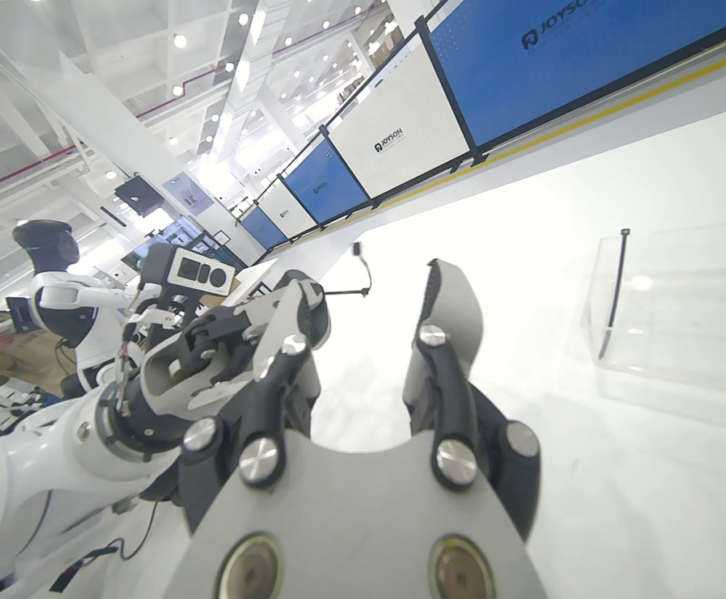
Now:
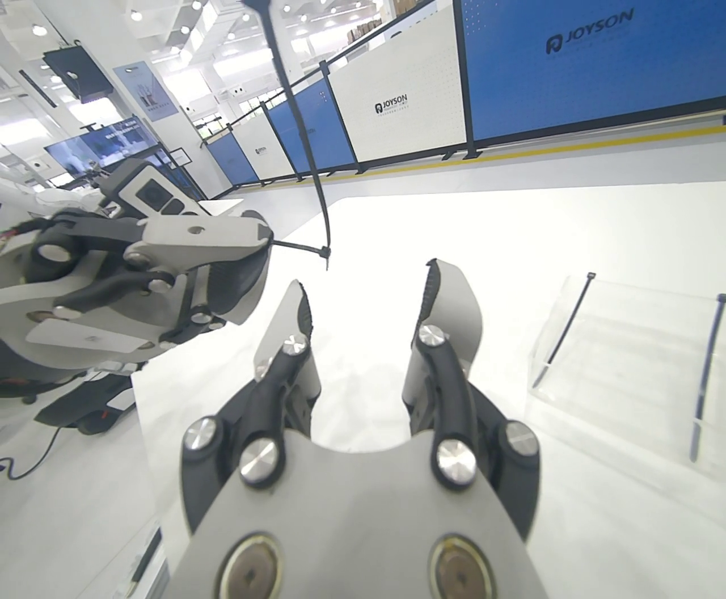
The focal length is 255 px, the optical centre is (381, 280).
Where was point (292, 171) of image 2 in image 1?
[314, 223]
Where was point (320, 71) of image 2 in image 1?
[320, 134]
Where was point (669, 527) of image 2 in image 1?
out of view
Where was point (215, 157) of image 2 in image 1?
[249, 230]
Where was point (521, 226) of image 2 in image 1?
[541, 206]
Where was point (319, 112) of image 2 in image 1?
[326, 167]
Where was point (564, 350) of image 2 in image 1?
[622, 313]
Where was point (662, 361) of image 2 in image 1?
out of view
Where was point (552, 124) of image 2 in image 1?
[551, 108]
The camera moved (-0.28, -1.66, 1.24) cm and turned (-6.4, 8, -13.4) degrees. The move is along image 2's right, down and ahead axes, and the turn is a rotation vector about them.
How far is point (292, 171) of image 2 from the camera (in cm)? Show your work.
Match in image 1: (314, 223)
Lens distortion: small
With the camera's turn undone = (314, 223) rotated by (6.4, -8, 13.4) degrees = (291, 169)
Disparity in y = 169 - 171 = -2 px, too small to triangulate
Estimated depth ≈ 362.4 cm
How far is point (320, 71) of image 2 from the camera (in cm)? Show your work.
Match in image 1: (320, 134)
Lens distortion: small
With the camera's turn undone = (320, 134) rotated by (6.4, -8, 13.4) degrees = (319, 71)
Disparity in x = 319 - 320 = -1 px, too small to triangulate
Estimated depth ≈ 257.0 cm
